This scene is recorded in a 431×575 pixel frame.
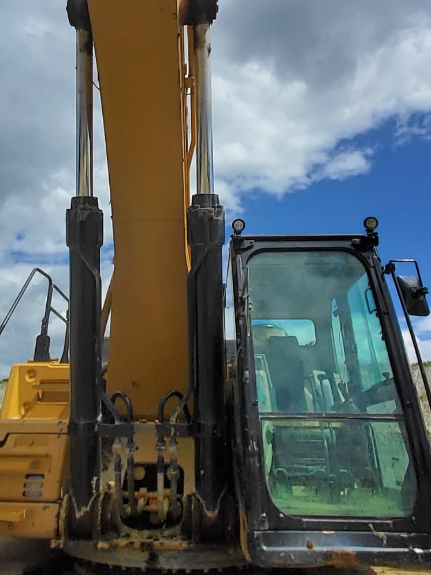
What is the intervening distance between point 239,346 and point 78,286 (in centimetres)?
92

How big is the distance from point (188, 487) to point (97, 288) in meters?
1.19

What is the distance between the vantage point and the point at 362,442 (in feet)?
11.5

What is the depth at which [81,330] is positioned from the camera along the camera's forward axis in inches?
143

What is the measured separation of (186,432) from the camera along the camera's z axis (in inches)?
144

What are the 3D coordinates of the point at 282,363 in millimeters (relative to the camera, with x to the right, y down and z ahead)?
(347, 398, 3657)

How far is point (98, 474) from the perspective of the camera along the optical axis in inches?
143

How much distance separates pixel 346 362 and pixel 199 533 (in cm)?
121

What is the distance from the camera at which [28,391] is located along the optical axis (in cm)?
498

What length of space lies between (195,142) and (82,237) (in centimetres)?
91

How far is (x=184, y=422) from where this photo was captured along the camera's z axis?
3798 mm

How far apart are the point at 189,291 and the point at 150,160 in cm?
75

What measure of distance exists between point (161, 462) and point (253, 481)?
63 centimetres

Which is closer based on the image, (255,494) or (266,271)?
(255,494)

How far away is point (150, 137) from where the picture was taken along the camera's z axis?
3.53 meters

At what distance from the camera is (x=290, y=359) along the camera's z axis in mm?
3679

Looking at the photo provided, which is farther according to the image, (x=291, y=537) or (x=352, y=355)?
(x=352, y=355)

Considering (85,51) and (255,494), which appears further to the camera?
(85,51)

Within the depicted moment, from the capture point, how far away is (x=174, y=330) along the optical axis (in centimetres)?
396

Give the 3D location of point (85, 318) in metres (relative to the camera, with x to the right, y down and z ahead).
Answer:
(-0.71, 0.16, 3.65)

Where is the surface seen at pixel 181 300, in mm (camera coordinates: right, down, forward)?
(-202, 69, 3902)
